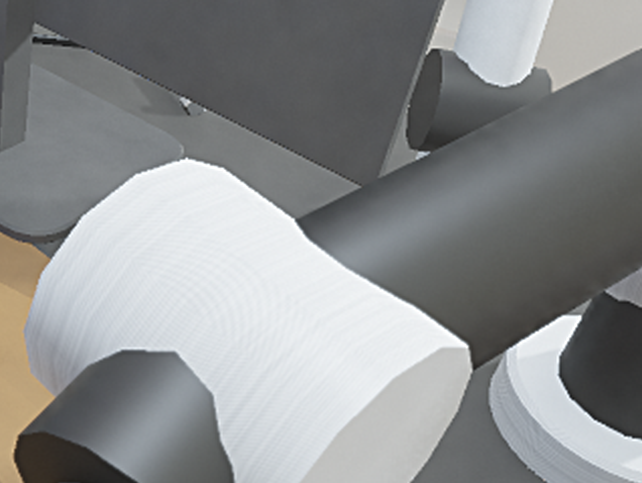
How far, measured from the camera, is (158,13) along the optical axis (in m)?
0.546

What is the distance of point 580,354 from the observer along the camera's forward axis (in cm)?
52.4

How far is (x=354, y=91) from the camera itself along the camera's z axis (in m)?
0.509

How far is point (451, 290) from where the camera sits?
311 mm

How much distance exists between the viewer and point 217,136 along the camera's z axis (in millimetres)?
732

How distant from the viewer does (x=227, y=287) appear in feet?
0.913
